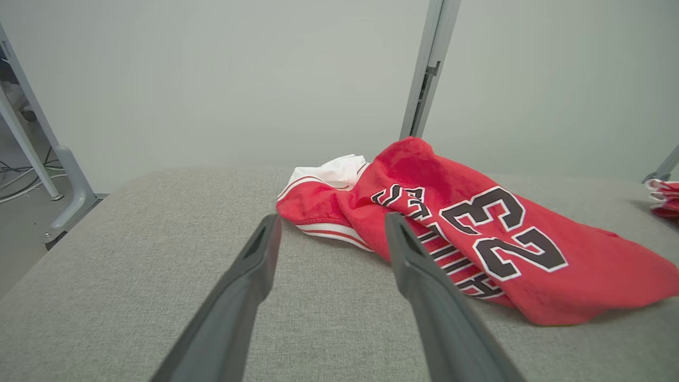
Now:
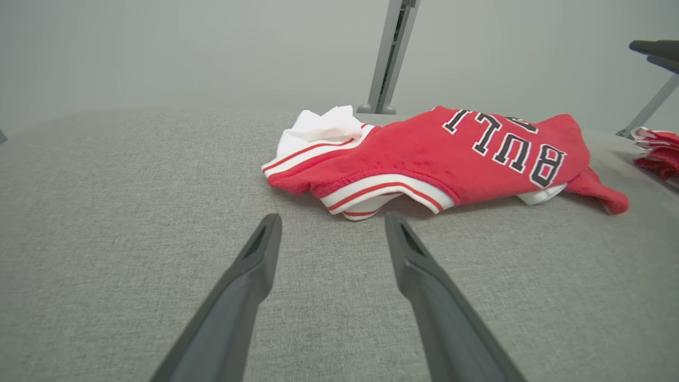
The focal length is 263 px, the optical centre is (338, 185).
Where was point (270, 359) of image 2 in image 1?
[337, 368]
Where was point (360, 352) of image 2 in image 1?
[403, 368]
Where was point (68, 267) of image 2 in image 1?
[185, 295]
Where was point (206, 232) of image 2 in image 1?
[282, 271]
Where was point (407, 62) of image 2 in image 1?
[432, 119]
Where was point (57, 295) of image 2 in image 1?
[180, 315]
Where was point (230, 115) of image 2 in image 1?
[287, 174]
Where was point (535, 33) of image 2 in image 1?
[551, 89]
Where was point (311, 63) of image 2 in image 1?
[346, 122]
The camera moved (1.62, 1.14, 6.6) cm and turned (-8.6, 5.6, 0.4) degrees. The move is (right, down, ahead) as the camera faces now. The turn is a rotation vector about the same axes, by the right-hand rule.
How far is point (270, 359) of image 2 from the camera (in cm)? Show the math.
In image 1: (337, 368)
Lens distortion: small
With the camera's turn undone = (337, 368) rotated by (8.6, -5.6, -0.4) degrees = (313, 315)
Disparity in y = 315 - 359 = -44 px
Pixels from centre = 315 - 185 = 130 px
Depth = (focal length * move down - pixels from centre * move ahead) / disparity = (263 * 1.14 - 130 * 6.6) / (-44) = (299.82 - 858) / (-44) = -558.18 / (-44) = 12.7 cm
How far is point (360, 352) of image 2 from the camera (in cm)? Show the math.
In image 1: (403, 368)
Lens distortion: small
With the camera's turn undone = (403, 368) rotated by (8.6, -5.6, -0.4) degrees = (373, 312)
Disparity in y = 312 - 352 = -40 px
Pixels from centre = 312 - 185 = 127 px
Depth = (focal length * move down - pixels from centre * move ahead) / disparity = (263 * 1.14 - 127 * 6.6) / (-40) = (299.82 - 838.2) / (-40) = -538.38 / (-40) = 13.5 cm
